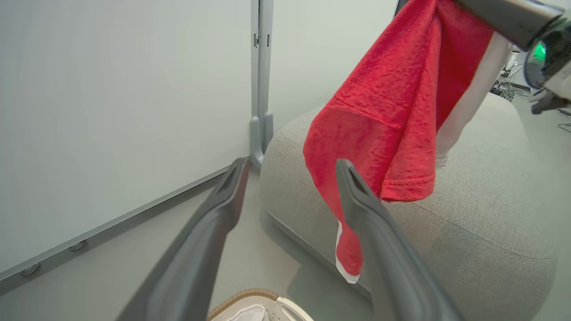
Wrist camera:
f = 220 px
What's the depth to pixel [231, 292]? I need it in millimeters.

Roughly 501 millimeters from the viewpoint.

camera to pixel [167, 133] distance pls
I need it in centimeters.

I'd estimate 56.5 centimeters.

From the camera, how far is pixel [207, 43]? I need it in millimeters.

I'd say 547 millimeters.

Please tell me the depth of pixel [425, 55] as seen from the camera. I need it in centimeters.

Approximately 16.9 centimeters.

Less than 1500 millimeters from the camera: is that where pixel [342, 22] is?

yes

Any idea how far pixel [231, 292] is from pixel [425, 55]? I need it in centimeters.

Roughly 58.0 centimeters.

